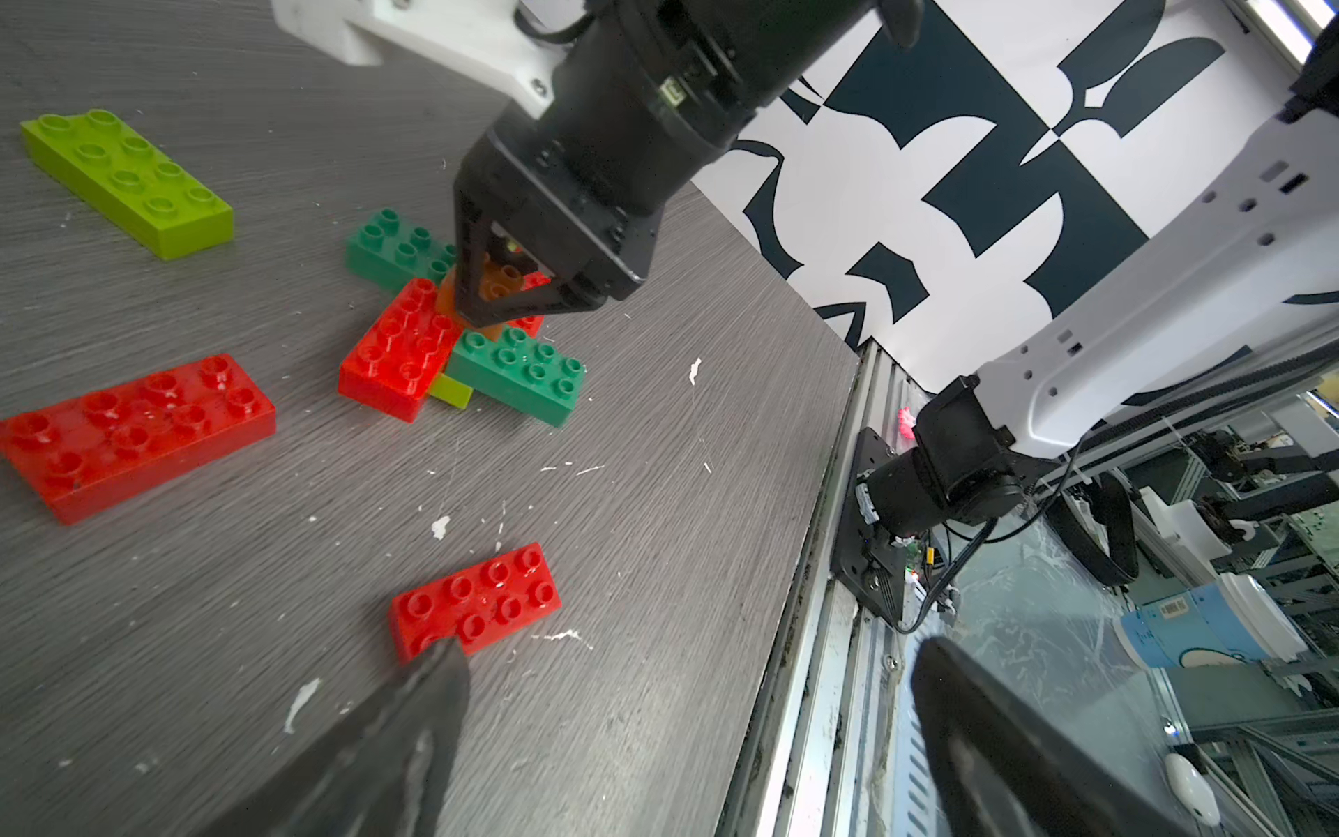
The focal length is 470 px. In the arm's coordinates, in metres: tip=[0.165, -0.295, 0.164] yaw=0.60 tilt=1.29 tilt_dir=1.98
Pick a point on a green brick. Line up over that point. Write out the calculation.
Green brick: at (513, 370)
Going straight down, the gripper lands at: (475, 770)
Error right in the picture ≈ -0.040 m, after correcting for the viewing angle (in raw pixels, the point is right of the landing spot)
Error up in the picture ≈ 0.151 m
Picture right, in the arm's axes = (cos(yaw), sin(yaw)) = (cos(0.60), sin(0.60)) = (0.825, 0.565)
Picture up, in the arm's axes = (-sin(yaw), cos(yaw)) = (-0.565, 0.825)
Move = error right · picture right + error up · picture up = -0.040 · (0.825, 0.565) + 0.151 · (-0.565, 0.825) = (-0.118, 0.102) m
New position = tip + move = (0.165, -0.295) + (-0.118, 0.102) = (0.047, -0.193) m
Length of the move = √((-0.118)² + 0.102²) = 0.156 m
Lined up to begin with (within 0.02 m)? 0.156 ≥ 0.02, so no
